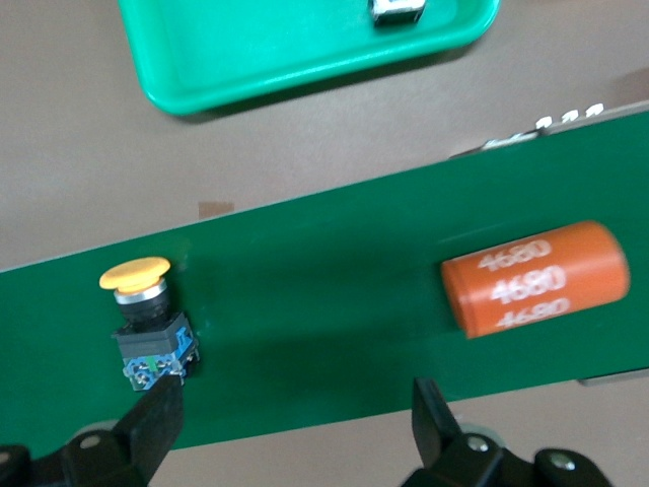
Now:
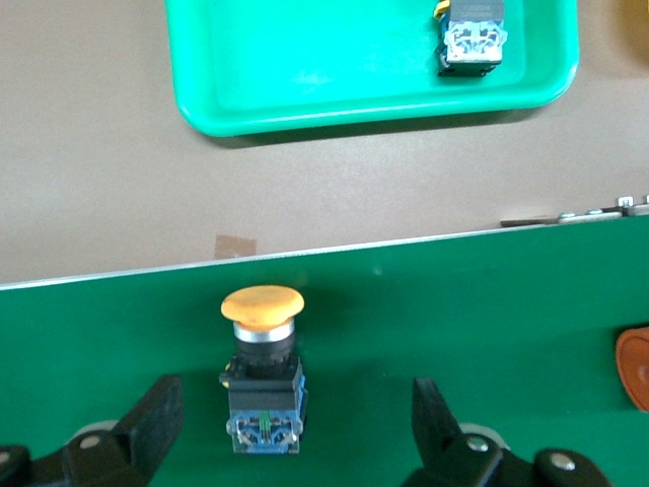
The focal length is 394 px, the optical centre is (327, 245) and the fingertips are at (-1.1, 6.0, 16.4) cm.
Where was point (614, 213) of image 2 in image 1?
[530, 135]
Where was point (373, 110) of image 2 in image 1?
[318, 69]
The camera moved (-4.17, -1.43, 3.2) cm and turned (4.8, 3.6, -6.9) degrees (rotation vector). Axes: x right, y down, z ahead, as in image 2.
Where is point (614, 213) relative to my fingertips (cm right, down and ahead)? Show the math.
Match in image 1: (530, 135)
Lens distortion: small
With the camera's turn undone = (530, 135) rotated by (-4.8, -3.6, 6.9) degrees = (506, 195)
Shift in x = 506 - 614 = -108 px
Pixels from centre = 506 - 327 = 179 px
Depth = (focal length × move right - pixels from centre × move ahead) / shift = (394 × (-4.17) - 179 × 3.2) / (-108) = (-1642.98 - 572.8) / (-108) = -2215.78 / (-108) = 20.5 cm
Right of the camera ≈ 15.1 cm
Down from the camera ≈ -1.7 cm
From the fingertips = (right, down, depth) - fingertips = (15.1, -1.7, 20.5) - (-1.1, 6.0, 16.4) = (16.2, -7.7, 4.1) cm
Between the fingers? no
